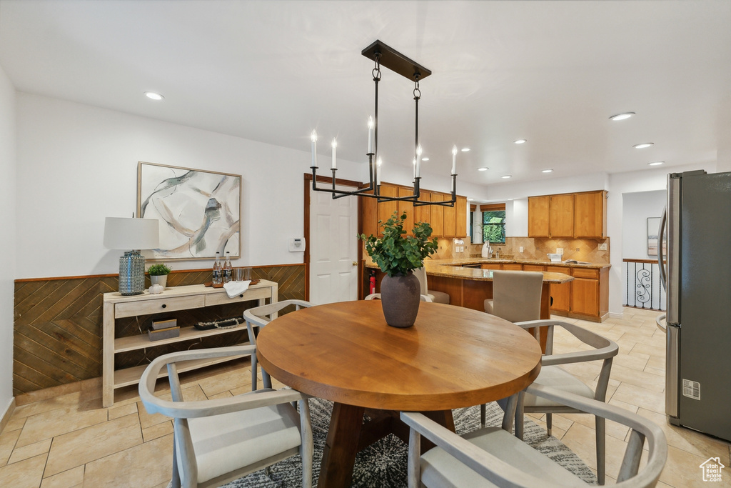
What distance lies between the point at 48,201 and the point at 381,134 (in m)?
2.99

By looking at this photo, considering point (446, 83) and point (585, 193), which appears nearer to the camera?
point (446, 83)

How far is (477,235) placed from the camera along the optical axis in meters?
7.59

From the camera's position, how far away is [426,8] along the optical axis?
151 cm

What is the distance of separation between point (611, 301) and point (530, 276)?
3.76 m

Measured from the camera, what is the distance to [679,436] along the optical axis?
6.83ft

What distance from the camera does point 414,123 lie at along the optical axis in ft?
10.2

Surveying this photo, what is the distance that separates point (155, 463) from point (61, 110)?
2.80 m

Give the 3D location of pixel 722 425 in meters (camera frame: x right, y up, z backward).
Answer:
(2.28, -1.16, -2.01)

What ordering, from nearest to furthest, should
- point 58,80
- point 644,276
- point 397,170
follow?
point 58,80 < point 397,170 < point 644,276

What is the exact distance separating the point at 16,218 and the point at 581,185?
7159 millimetres

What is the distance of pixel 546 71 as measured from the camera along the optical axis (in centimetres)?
207

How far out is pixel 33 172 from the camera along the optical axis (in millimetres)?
2482

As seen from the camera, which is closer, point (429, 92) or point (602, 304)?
point (429, 92)

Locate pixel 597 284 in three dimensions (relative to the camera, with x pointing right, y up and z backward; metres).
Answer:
(3.68, -0.64, -4.97)

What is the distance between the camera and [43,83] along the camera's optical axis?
2309mm

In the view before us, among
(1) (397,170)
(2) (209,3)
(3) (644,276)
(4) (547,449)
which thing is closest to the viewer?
(2) (209,3)

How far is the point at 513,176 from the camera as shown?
5734 millimetres

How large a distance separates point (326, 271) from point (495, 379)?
3429mm

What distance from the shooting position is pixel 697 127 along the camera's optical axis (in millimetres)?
3082

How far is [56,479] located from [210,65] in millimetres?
2544

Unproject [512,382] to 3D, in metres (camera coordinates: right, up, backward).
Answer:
(0.48, -0.46, -1.04)

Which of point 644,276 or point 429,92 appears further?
point 644,276
